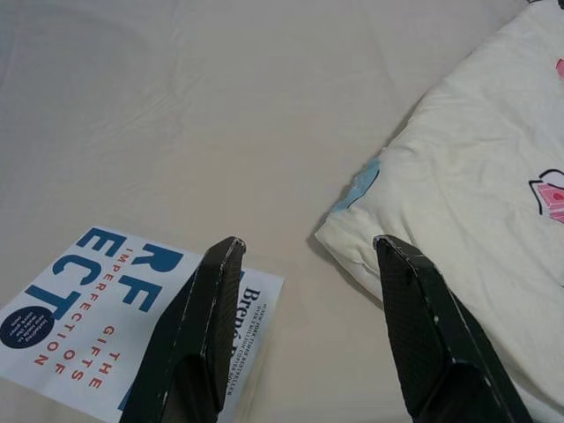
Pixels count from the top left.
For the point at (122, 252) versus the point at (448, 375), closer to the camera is the point at (448, 375).
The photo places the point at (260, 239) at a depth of 33.9 centimeters.
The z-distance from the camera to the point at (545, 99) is 38.7 centimeters.
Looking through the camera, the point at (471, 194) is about 30.8 centimeters away.
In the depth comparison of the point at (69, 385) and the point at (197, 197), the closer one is the point at (69, 385).
